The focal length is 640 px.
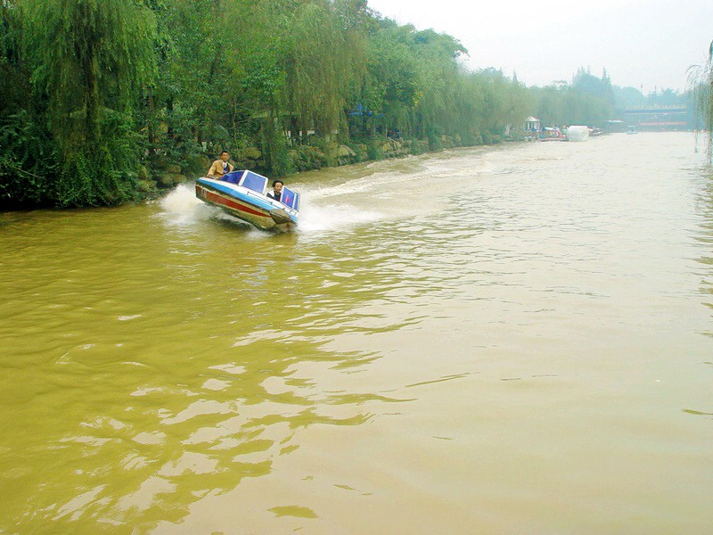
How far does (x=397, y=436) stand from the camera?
4234 millimetres

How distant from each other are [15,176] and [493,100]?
5196 centimetres

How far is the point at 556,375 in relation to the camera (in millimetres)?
5219

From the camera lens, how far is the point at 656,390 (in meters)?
4.95

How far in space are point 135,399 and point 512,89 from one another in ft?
226

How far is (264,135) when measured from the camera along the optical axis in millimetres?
25703

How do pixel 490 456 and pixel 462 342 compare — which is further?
pixel 462 342

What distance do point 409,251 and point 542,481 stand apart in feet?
24.6

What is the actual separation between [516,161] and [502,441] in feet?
119

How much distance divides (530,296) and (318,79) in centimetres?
2226

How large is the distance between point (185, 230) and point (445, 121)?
4343cm

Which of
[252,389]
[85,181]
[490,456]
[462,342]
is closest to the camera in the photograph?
[490,456]

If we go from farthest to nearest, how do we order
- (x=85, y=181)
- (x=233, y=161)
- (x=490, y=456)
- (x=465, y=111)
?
(x=465, y=111) > (x=233, y=161) > (x=85, y=181) > (x=490, y=456)

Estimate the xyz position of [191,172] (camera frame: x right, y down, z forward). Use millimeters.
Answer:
(-5563, -3194, 21500)

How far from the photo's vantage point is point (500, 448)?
4.08m

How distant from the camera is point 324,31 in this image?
28375 millimetres

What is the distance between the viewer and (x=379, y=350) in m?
5.86

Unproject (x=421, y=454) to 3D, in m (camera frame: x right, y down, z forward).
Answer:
(0.41, 1.17, 4.02)

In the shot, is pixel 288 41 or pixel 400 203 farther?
pixel 288 41

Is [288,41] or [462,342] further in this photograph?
[288,41]

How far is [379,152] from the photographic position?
3928 centimetres

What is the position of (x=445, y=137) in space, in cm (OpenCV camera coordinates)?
(753, -1102, 5428)

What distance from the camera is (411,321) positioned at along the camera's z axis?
6.74m
